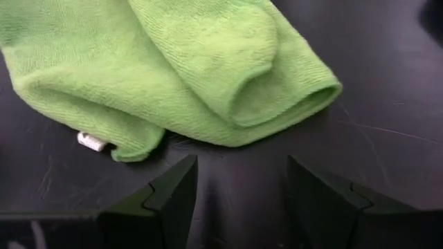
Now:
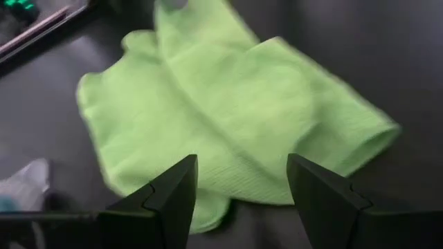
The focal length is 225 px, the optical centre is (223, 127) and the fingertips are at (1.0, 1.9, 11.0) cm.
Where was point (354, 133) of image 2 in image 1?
[301, 84]
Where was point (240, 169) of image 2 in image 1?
[181, 101]
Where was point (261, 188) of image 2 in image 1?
[200, 124]
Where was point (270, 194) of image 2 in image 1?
[207, 131]
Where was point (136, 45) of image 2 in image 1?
out of view
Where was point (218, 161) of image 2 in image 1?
[158, 89]
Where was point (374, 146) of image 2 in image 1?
[315, 102]
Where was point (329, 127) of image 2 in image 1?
[278, 72]
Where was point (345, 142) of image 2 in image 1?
[290, 94]
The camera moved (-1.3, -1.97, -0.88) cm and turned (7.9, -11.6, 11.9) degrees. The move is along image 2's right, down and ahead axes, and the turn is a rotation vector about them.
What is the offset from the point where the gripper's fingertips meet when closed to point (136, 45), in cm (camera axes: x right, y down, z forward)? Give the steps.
Match in image 1: out of view, so can't triangulate
Depth by eye ≈ 27.7 cm
Right of the camera = (x - centre x) · depth / focal length = (136 - 223) · 27.7 / 225 = -10.7 cm
Down from the camera = (y - centre y) · depth / focal length = (45 - 127) · 27.7 / 225 = -10.1 cm
Offset = (right, down, depth) - fingertips = (-10.7, -10.1, 27.7) - (1.0, 1.9, 11.0) = (-11.7, -12.0, 16.7) cm
Between the fingers? no
